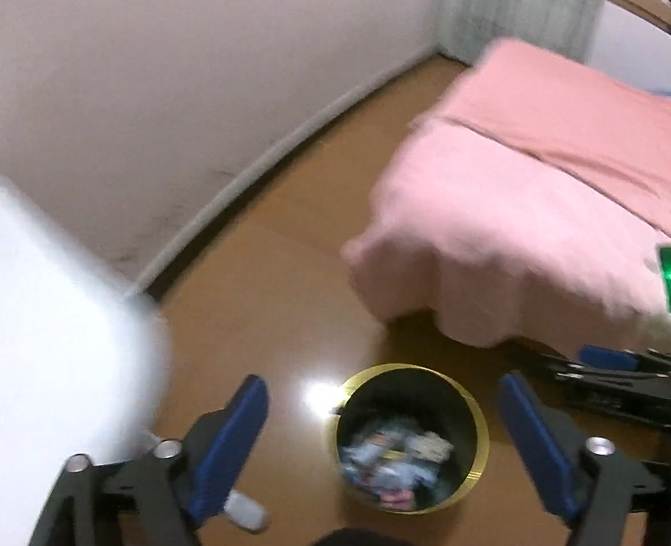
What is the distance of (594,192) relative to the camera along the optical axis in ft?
1.901

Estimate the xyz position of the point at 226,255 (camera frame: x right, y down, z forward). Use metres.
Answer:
(-0.324, -0.054, 1.002)

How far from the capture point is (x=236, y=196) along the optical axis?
104.7cm

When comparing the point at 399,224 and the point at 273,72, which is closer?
the point at 399,224

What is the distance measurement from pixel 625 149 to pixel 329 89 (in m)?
1.096

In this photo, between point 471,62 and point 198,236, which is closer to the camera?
point 198,236

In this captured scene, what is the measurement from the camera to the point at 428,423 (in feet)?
1.999

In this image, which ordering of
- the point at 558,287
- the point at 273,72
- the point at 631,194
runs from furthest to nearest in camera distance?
1. the point at 273,72
2. the point at 631,194
3. the point at 558,287

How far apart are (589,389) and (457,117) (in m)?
0.700

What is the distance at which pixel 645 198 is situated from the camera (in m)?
0.593

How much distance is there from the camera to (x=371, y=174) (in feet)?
4.095

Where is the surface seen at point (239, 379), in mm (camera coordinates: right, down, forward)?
(-227, 242, 768)

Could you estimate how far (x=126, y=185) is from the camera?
2.215 feet

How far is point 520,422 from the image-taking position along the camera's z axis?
0.093 m

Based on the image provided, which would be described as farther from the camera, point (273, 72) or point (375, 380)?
point (273, 72)

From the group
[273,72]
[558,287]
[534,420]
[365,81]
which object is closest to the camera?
[534,420]

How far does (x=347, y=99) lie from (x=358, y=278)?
1.162 meters

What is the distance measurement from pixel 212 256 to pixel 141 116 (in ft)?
1.556

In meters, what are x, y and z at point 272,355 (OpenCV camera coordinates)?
(-0.152, 0.194, 0.807)

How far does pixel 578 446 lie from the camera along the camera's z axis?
0.224 ft

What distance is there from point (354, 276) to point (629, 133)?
1.118m

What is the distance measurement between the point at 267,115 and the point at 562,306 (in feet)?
3.204

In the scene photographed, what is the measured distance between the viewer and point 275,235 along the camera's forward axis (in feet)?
3.446
